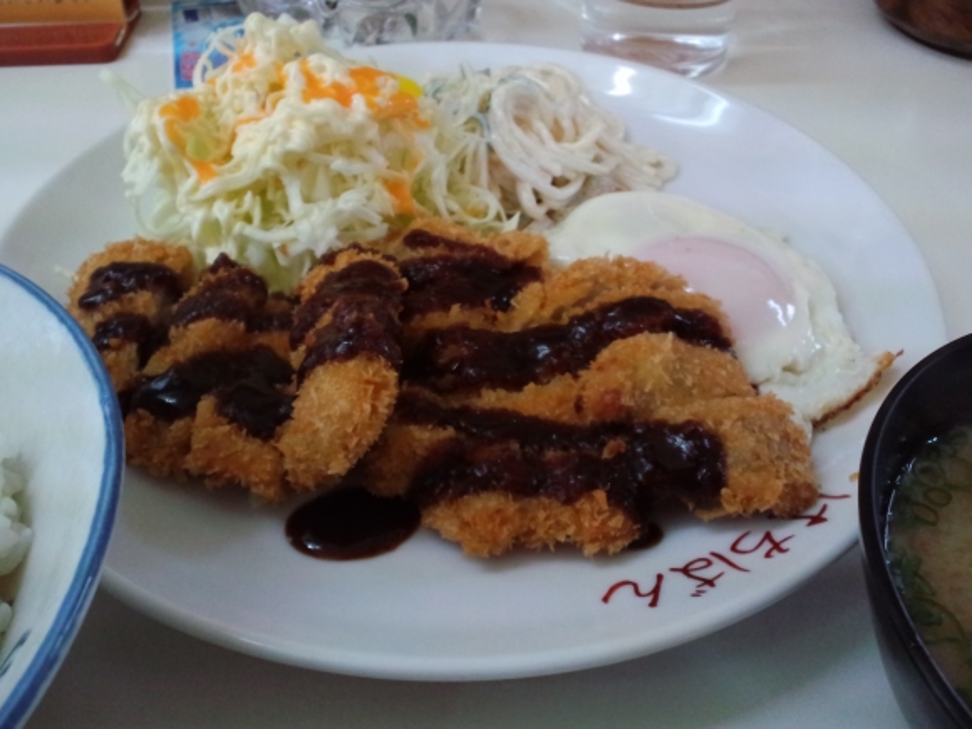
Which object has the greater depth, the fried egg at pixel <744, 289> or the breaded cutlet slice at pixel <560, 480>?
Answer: fried egg
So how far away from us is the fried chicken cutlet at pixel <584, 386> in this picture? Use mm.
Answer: 309
